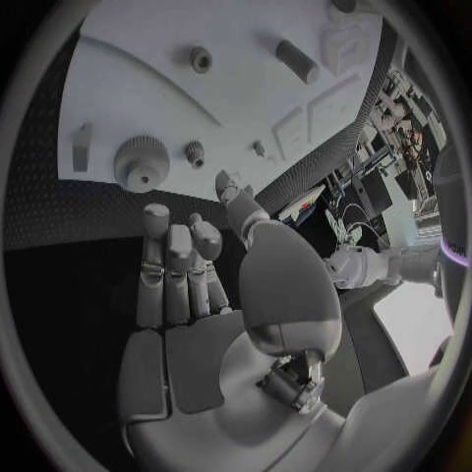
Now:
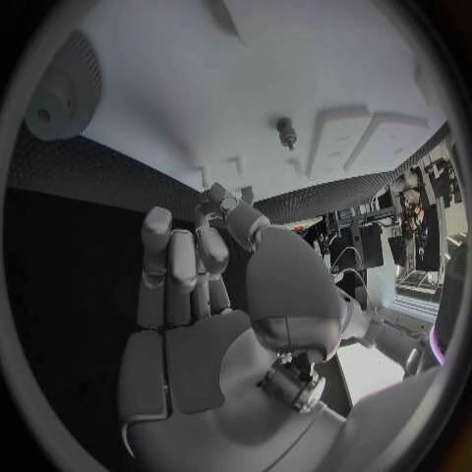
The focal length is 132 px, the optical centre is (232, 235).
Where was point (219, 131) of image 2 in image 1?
[225, 160]
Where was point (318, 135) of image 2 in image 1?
[279, 136]
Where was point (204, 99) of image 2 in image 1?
[216, 150]
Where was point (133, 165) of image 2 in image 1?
[176, 196]
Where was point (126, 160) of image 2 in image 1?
[173, 194]
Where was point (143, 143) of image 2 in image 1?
[185, 181]
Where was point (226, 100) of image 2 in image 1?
[226, 146]
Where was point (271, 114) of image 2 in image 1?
[249, 141]
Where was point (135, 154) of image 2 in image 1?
[179, 189]
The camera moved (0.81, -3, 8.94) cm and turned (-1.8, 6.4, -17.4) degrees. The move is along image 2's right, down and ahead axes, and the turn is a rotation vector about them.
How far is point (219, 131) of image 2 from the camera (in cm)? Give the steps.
In image 1: (225, 160)
Lens distortion: too large to triangulate
Depth ≈ 9.6 cm
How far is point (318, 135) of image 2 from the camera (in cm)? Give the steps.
In image 1: (279, 136)
Lens distortion: too large to triangulate
Depth ≈ 9.7 cm
